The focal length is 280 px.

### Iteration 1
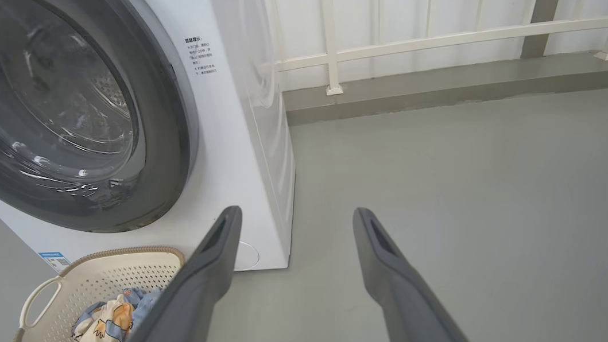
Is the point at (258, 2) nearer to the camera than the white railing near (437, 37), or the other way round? the point at (258, 2)
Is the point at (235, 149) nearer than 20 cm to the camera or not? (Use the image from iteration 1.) no

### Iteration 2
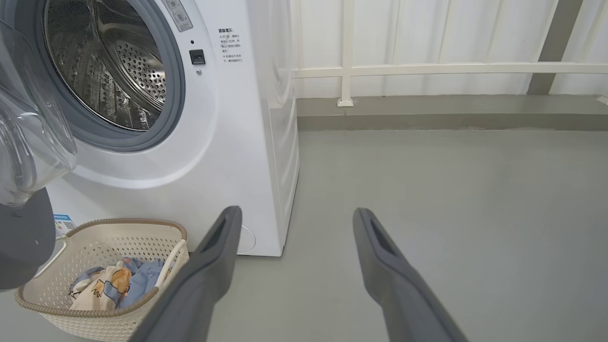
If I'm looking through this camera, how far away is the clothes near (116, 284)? 52.5 cm
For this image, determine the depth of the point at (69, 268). 56.1 cm
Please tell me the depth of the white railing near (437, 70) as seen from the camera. 115.6 cm
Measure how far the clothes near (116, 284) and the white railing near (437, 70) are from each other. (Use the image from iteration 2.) 127.1 cm

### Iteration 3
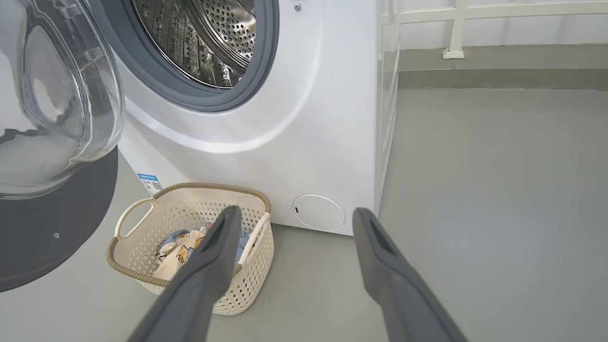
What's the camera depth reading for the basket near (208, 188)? 60.1 cm

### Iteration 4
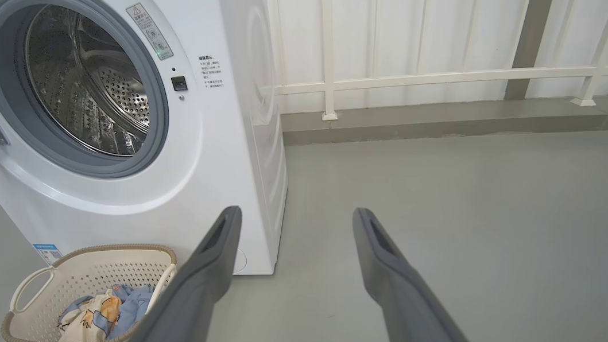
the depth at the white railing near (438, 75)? 117.7 cm
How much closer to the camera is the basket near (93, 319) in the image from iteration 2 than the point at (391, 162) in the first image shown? 47.6 cm
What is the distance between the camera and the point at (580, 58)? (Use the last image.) 106.6 cm
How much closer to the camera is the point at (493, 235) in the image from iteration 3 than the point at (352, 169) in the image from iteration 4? 51.2 cm
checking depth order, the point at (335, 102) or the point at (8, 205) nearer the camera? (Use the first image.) the point at (8, 205)
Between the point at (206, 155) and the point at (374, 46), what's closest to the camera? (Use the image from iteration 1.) the point at (206, 155)
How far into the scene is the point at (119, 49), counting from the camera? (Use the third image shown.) 45.1 cm
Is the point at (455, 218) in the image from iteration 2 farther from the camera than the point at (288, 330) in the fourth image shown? yes
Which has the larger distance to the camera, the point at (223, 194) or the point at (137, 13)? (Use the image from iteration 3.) the point at (223, 194)
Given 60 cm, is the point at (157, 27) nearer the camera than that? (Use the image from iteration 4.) yes
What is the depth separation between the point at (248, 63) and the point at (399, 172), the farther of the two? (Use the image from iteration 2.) 53.5 cm
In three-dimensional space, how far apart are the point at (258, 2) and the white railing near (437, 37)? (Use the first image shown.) 80.6 cm
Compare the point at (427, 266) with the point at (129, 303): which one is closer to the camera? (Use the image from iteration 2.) the point at (129, 303)
